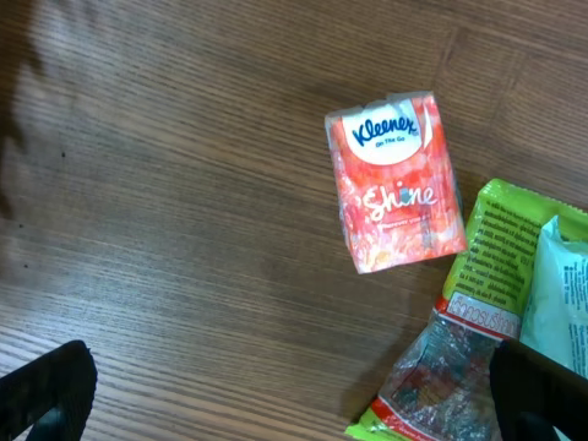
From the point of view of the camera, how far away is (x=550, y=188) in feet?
0.698

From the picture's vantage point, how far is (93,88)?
19.6cm

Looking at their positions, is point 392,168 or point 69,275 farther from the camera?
point 69,275

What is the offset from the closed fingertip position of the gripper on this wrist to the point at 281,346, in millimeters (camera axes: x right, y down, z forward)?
(-7, 39, 134)

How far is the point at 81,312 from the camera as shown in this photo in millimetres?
222

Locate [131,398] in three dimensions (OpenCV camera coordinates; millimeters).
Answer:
(-97, 106, 236)

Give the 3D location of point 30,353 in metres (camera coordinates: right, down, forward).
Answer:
(-0.152, 0.077, 0.227)

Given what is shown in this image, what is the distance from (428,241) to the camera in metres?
0.183

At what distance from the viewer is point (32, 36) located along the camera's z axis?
0.190 metres

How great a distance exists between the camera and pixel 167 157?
20.4cm

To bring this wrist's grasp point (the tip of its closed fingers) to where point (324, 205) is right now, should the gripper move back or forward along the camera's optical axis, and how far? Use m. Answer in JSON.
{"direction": "forward", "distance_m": 0.116}

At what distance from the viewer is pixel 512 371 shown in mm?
85

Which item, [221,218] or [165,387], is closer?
[221,218]

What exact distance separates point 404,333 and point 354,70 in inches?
5.82

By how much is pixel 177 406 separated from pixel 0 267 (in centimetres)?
12.6

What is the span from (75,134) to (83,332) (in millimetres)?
111

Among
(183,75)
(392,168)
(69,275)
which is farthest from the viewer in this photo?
(69,275)

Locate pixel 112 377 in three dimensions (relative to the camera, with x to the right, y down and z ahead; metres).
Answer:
(-0.107, 0.092, 0.232)

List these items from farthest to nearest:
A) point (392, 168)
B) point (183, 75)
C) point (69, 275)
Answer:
point (69, 275), point (183, 75), point (392, 168)

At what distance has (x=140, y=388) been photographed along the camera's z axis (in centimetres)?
23.4

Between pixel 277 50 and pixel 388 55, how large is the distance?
0.055m

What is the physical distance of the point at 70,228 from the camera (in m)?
0.211

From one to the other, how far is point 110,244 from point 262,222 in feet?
0.272

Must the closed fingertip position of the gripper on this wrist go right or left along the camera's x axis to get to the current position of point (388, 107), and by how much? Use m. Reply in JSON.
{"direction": "right", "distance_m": 0.041}

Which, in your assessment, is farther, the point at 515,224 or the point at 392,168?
the point at 515,224

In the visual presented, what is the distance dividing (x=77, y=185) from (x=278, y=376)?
15.4 cm

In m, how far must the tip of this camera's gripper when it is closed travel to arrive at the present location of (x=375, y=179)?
0.103
